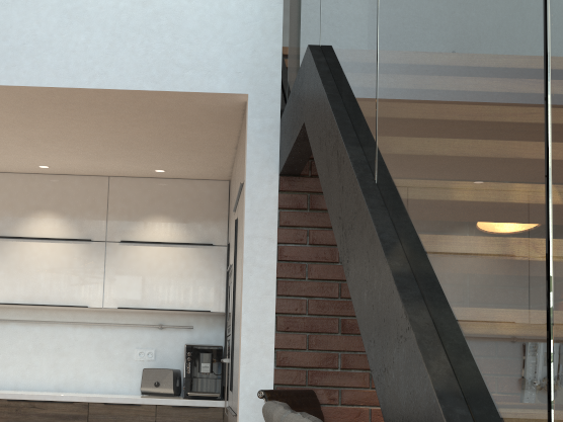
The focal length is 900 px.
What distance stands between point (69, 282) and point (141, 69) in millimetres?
2334

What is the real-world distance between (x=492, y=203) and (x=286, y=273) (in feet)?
9.68

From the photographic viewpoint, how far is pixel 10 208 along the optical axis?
20.5ft

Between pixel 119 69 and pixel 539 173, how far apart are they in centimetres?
343

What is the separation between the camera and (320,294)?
426 centimetres

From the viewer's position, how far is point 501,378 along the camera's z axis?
1268 mm

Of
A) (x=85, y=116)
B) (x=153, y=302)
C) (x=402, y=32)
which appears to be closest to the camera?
(x=402, y=32)

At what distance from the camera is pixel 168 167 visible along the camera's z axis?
6.05m

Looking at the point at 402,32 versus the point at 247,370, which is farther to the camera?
the point at 247,370

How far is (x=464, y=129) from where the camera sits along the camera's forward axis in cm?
150

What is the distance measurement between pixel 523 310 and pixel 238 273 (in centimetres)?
353

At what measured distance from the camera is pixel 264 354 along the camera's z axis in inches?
165

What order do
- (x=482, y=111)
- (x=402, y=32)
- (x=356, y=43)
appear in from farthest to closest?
(x=356, y=43) > (x=402, y=32) > (x=482, y=111)

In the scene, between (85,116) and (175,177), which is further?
(175,177)

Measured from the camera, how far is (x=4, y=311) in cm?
643

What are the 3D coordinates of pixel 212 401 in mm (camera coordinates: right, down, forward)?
(-458, 1262, 5888)

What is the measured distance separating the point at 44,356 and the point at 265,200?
289cm

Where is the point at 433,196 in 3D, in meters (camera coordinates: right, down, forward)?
(0.27, -0.02, 1.67)

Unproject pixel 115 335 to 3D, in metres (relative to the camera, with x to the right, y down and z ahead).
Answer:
(-1.21, 0.91, 6.48)

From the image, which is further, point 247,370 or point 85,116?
point 85,116

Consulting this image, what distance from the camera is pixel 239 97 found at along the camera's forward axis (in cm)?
446

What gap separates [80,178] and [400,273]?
4851 mm

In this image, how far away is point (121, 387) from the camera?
643 centimetres
